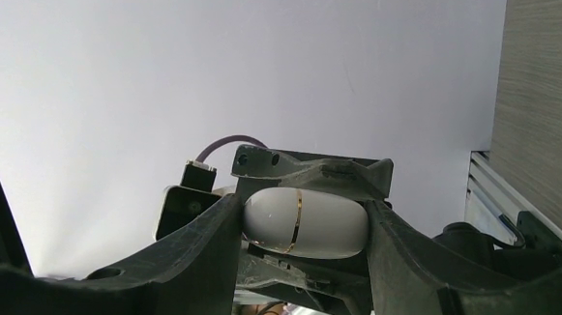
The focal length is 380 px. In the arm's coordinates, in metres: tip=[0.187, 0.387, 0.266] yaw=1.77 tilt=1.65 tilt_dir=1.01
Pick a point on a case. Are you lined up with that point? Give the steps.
Case: pixel (305, 224)
Going straight down, the gripper lands: right of the picture
Error right in the picture ~ -0.020 m
Error up in the picture ~ 0.001 m
Picture right, in the arm's axes = (cos(yaw), sin(yaw)) = (cos(1.77), sin(1.77)) = (-0.198, 0.980)
Picture up, in the arm's axes = (-sin(yaw), cos(yaw)) = (-0.980, -0.198)
Move = error right * picture right + error up * picture up = -0.020 * (-0.198, 0.980) + 0.001 * (-0.980, -0.198) = (0.003, -0.020) m
Goal = tip + move = (0.187, 0.387) + (0.003, -0.020) = (0.190, 0.367) m
Distance to move = sqrt(0.003**2 + (-0.020)**2) = 0.02022 m
Lined up (within 0.02 m)? 0.02022 >= 0.02, so no
